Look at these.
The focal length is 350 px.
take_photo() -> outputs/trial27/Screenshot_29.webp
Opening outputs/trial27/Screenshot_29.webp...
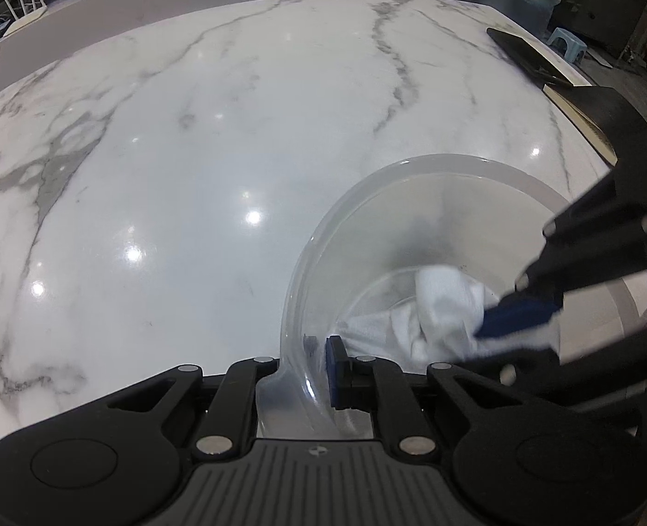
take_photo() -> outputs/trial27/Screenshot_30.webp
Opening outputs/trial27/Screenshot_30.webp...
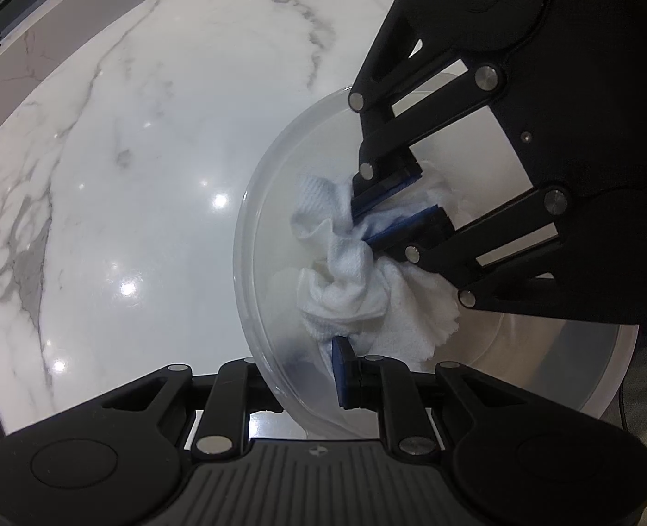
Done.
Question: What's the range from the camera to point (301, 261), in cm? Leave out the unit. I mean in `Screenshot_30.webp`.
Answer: 15.3

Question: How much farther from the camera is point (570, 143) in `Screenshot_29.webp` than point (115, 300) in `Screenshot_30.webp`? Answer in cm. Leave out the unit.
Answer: 8.8

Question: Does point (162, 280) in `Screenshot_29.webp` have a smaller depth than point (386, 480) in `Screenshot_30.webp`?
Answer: no

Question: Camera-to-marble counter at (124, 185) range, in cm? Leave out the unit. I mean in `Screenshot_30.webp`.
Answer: 20.8

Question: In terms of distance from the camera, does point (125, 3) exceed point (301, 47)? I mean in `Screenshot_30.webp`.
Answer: yes

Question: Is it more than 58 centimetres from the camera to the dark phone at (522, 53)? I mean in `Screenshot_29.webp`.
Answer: no

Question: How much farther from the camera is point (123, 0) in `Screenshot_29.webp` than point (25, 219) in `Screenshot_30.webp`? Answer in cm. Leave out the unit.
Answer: 54.5

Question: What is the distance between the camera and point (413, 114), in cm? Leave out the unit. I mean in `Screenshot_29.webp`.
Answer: 24.9

